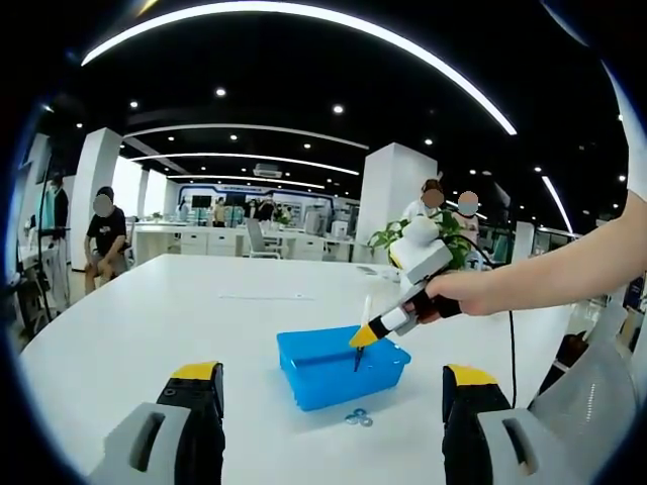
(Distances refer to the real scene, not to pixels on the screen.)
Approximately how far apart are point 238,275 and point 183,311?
0.362 metres

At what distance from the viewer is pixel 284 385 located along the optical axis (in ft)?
0.849

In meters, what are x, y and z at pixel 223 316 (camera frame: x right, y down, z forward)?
(-0.250, 0.119, 0.421)

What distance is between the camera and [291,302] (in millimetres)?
569

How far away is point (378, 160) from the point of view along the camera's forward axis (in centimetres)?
338.2

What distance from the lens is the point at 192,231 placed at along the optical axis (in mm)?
2230

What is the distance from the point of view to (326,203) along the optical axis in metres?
4.889

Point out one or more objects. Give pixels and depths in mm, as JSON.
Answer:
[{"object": "washers", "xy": [357, 416], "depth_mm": 216}]

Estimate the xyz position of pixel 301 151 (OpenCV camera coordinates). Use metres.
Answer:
(-0.761, -2.531, 4.264)

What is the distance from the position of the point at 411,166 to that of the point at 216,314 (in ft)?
11.584

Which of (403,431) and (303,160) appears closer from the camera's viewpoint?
(403,431)

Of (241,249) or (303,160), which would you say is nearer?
(241,249)

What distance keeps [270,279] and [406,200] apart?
9.767 feet

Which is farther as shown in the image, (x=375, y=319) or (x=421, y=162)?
(x=421, y=162)

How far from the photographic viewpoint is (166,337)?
283 mm

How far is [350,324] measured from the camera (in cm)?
48.4

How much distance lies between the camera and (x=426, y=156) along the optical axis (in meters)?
3.152

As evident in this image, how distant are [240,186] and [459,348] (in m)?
5.650
